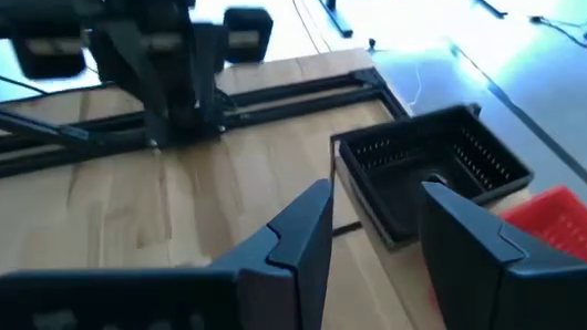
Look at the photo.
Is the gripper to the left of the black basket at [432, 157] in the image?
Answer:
yes
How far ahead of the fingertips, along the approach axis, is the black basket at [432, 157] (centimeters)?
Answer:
28.9 centimeters
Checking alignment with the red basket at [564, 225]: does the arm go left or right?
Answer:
right
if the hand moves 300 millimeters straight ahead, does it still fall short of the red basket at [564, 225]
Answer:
no
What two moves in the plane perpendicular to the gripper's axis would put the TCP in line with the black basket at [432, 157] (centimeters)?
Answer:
right by 9.4 centimeters, then down by 12.1 centimeters
